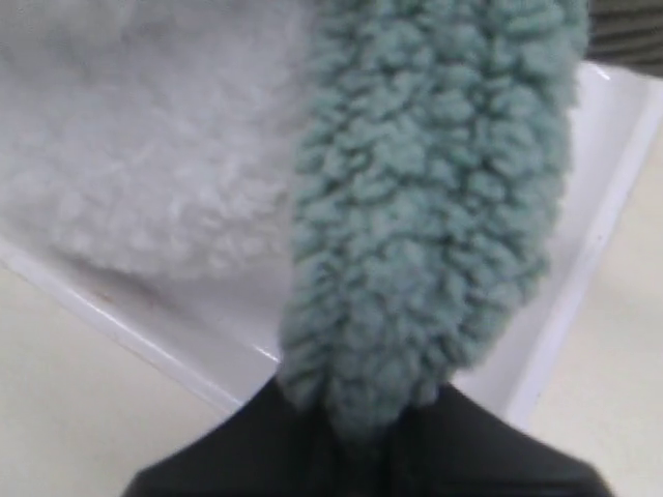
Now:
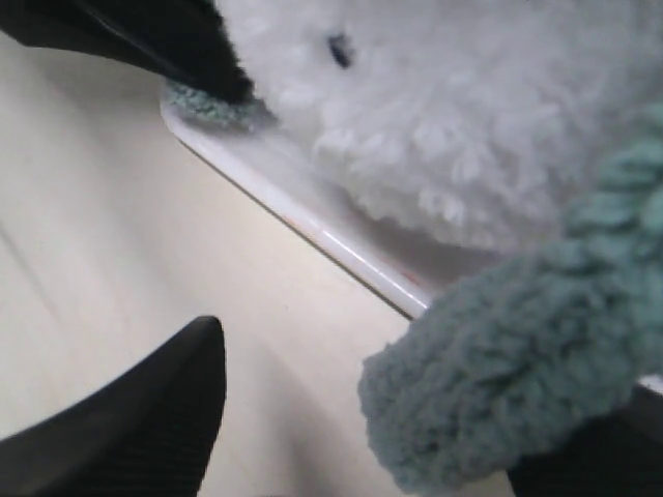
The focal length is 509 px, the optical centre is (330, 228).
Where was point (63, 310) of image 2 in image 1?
out of view
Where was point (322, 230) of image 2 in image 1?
[17, 252]
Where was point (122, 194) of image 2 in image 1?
out of view
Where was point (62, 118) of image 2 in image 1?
out of view
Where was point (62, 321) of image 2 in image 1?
out of view
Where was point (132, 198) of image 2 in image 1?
out of view
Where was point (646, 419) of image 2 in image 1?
on the gripper
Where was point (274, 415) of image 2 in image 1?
out of view
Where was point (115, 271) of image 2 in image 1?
out of view
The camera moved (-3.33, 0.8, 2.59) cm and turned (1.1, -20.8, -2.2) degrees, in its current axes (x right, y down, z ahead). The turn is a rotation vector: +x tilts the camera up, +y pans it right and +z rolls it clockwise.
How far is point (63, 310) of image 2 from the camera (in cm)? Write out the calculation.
Same point in image 1: out of view, so can't triangulate
Depth by eye ≈ 19.2 cm
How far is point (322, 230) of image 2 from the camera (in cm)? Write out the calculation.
Same point in image 1: (17, 252)
Lens distortion: small
Corrected for the turn = (17, 252) rotated by (-1.1, 20.8, 2.2) degrees = (232, 251)
Parallax in x = 232 - 322 = -90 px
Pixels from centre = 232 - 330 = -98 px
Depth = (focal length * move right - pixels from centre * move ahead) / parallax = (509 * (-3.33) - (-98) * 2.59) / (-90) = (-1694.97 - (-253.82)) / (-90) = -1441.15 / (-90) = 16.0 cm
